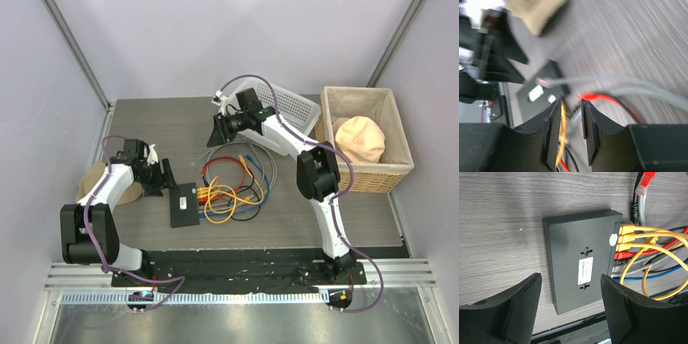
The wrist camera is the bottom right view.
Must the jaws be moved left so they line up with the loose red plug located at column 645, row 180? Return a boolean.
false
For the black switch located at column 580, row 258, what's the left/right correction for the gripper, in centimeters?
1.3cm right
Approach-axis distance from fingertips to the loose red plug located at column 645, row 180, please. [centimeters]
roughly 9.9cm
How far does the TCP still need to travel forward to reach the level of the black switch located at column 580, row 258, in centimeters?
roughly 4.0cm
